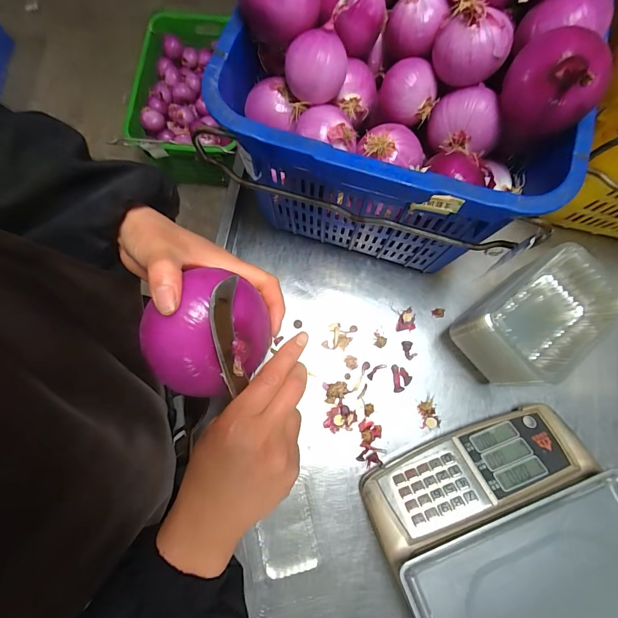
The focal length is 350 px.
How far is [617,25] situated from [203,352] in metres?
0.72

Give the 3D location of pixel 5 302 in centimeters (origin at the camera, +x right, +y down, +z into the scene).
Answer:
(-17.3, -0.4, 19.8)

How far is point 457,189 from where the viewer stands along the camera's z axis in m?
0.36

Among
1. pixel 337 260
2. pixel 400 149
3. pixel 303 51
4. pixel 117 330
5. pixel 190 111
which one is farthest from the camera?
pixel 190 111

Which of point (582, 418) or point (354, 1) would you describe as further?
point (582, 418)

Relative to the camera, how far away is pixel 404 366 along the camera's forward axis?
1.991 ft

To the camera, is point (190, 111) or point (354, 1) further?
point (190, 111)

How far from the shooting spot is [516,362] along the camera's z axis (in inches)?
18.35

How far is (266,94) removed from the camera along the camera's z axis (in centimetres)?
44.8

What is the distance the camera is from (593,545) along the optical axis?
0.44 meters

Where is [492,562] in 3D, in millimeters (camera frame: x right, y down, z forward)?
(245, 340, 451)

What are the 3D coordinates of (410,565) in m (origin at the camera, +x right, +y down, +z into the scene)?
(0.133, 0.335, 0.439)

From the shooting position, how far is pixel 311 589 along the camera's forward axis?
524 millimetres

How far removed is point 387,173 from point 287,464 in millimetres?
300

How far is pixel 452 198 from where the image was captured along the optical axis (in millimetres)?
366

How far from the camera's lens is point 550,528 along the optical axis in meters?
0.45

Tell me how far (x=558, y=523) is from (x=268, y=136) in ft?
2.00

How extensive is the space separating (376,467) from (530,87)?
0.54 metres

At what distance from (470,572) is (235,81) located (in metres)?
0.71

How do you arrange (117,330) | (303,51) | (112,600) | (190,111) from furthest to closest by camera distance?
(190,111) > (303,51) > (117,330) > (112,600)

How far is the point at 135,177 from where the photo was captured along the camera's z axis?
0.893ft

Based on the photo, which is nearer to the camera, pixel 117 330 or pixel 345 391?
pixel 117 330

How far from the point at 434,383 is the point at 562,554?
10.79 inches
